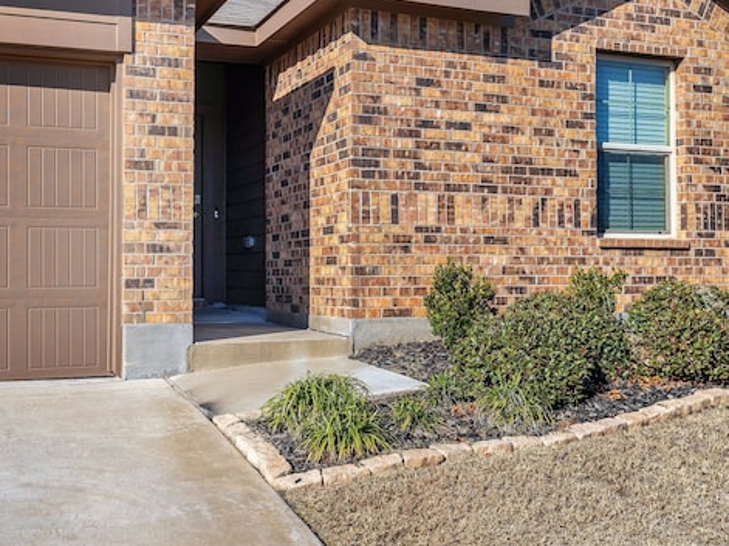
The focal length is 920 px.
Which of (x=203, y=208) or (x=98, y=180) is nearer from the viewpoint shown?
(x=98, y=180)

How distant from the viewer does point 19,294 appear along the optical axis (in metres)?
7.92

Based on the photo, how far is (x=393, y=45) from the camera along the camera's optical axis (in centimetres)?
902

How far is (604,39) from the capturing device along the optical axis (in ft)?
32.8

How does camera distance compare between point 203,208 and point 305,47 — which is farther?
point 203,208

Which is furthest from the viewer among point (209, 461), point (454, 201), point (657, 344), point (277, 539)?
point (454, 201)

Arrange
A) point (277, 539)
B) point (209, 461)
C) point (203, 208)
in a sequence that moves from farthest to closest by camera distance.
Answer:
point (203, 208) → point (209, 461) → point (277, 539)

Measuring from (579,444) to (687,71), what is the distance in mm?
6124

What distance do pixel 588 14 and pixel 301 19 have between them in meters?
3.15

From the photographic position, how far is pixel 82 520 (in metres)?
4.60

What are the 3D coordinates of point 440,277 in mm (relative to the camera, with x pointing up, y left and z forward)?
(-44, -724, 8708)

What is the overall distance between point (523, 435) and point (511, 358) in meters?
0.75

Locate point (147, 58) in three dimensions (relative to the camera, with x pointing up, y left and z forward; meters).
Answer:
(1.88, 1.90, 8.07)

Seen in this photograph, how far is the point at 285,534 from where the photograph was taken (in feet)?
14.8

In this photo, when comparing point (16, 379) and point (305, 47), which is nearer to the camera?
point (16, 379)

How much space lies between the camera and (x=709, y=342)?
717 cm

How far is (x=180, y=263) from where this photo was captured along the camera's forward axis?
8.17 m

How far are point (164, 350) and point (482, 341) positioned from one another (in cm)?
290

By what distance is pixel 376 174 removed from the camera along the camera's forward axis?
8929 mm

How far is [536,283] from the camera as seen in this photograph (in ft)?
31.4

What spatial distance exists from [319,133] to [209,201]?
13.0 ft

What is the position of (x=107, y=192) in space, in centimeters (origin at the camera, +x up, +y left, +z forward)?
(71, 227, 819)

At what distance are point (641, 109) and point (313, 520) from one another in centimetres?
735
